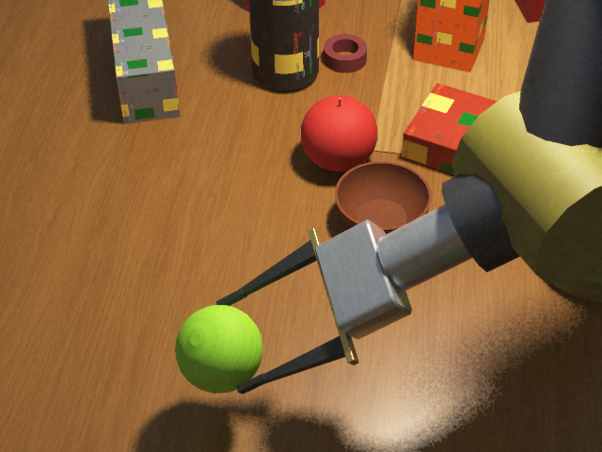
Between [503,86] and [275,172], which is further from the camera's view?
[503,86]

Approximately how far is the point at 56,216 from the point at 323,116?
300 mm

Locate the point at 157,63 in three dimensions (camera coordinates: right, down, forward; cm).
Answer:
(-16.0, -18.1, 119.5)

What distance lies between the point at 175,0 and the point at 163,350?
1.869ft

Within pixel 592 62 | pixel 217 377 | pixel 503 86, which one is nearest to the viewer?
pixel 592 62

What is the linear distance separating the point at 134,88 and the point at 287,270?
0.396 m

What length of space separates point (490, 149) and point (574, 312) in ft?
1.016

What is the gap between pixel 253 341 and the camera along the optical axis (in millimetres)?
882

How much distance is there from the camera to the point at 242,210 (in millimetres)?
1132

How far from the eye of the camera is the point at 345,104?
3.708ft

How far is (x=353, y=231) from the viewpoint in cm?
85.7

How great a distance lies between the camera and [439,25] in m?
1.255

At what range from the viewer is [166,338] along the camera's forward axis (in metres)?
1.015

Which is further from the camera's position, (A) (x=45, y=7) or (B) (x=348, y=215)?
(A) (x=45, y=7)

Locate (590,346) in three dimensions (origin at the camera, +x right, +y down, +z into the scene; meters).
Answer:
(0.272, 0.113, 1.005)

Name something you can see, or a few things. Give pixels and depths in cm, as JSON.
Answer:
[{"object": "box", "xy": [143, 60], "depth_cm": 119.9}]

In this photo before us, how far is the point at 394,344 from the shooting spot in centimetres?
100.8

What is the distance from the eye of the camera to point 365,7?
138.3 centimetres
